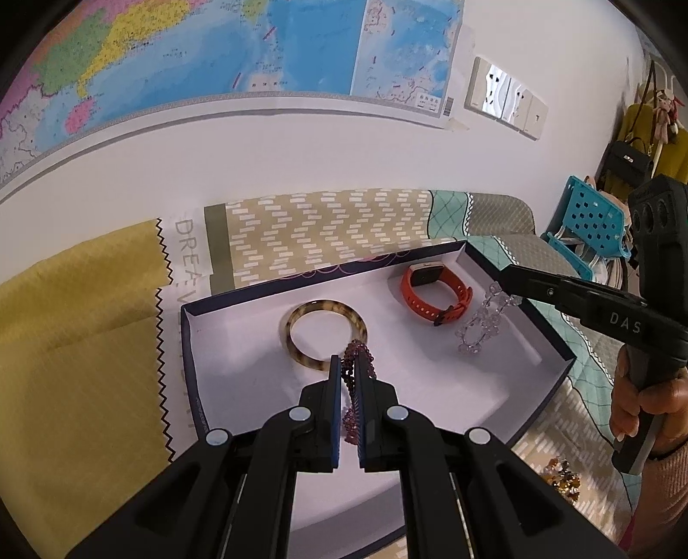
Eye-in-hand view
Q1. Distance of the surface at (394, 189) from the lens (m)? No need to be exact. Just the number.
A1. 0.33

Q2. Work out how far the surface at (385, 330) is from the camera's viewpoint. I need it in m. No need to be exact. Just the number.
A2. 0.21

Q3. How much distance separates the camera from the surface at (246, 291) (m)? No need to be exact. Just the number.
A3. 0.19

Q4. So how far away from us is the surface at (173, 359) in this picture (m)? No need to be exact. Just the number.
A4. 0.16

